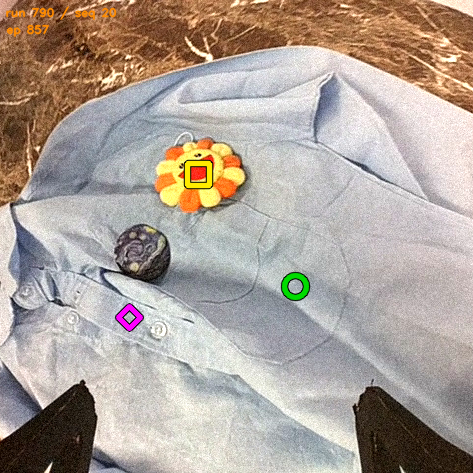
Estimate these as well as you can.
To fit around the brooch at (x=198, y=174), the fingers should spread 6.9 cm.
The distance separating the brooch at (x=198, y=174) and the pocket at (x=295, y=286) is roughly 11.0 cm.
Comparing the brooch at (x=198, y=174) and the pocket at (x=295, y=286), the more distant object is the brooch.
